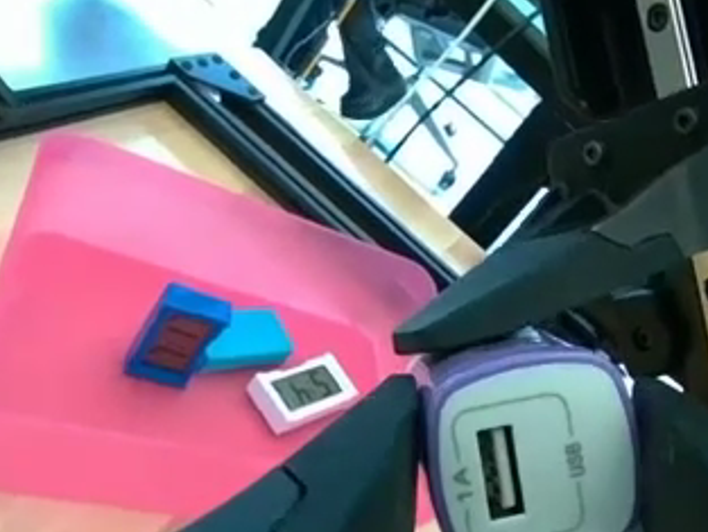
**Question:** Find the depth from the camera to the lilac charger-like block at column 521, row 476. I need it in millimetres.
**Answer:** approx. 92 millimetres

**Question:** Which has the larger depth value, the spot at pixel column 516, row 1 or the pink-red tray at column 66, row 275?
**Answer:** the spot at pixel column 516, row 1

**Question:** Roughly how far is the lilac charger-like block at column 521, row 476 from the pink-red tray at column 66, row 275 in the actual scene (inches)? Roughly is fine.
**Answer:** approx. 15 inches

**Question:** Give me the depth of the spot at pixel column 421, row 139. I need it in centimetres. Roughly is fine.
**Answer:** approx. 259 centimetres

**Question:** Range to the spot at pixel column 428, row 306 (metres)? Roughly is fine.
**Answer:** approx. 0.12 metres

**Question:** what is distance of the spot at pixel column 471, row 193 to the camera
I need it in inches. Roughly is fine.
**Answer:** approx. 38 inches

